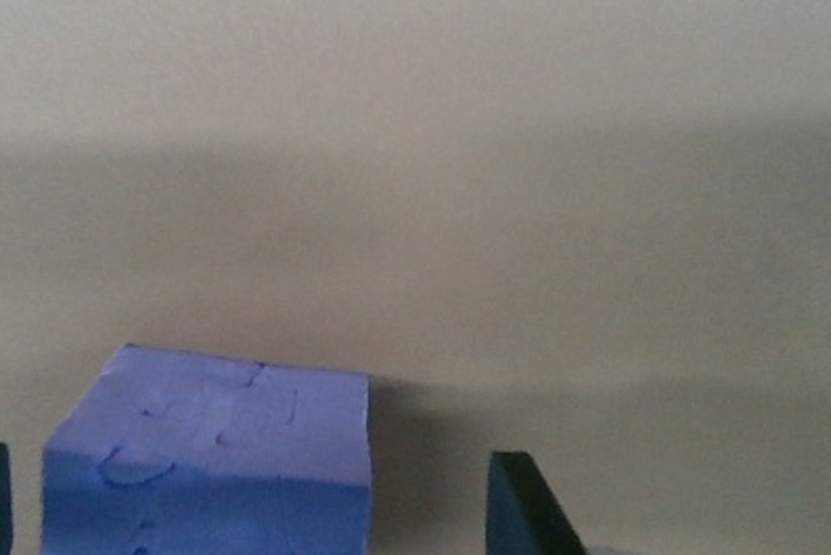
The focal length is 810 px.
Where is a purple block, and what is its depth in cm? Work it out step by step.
Pixel: (208, 478)
Endpoints: (45, 509), (367, 528)
Span in pixels = sqrt((367 - 45)**2 + (528 - 509)**2) = 323 px
Real span ~ 5.7 cm
Distance = focal length * real span / span in pixels = 810 * 5.7 / 323 = 14.3 cm
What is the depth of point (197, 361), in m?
0.194
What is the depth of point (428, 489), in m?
0.201
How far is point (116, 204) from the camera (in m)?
0.191
